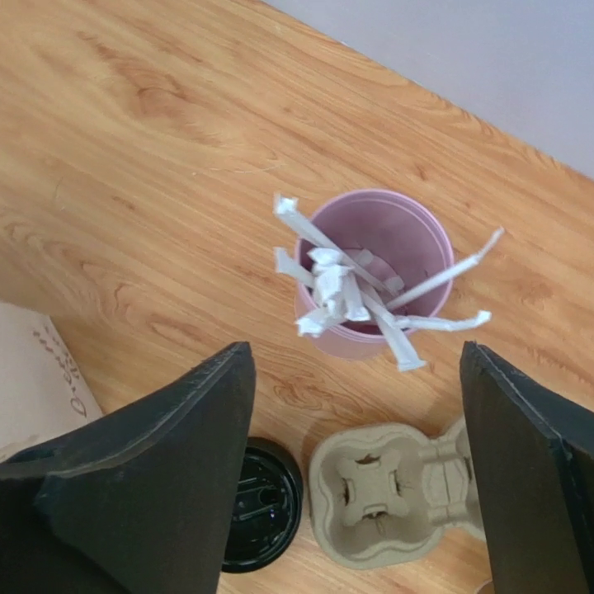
If a laser pointer's dot moved from the pink cup at (377,221) to the black lid at (267,508) on a screen displaying this picture, would it travel right or left?
left
If you slide a card upward over the picture from the bottom, which of the pink cup at (377,221) or the black lid at (267,508) disappears later?
the pink cup
The pink cup at (377,221) is not as close as the black lid at (267,508) to which side edge of the photo, right or left?
left
If fog creeps into the image from the bottom edge, which of the pink cup at (377,221) or the black lid at (267,508) is swallowed first?
the black lid
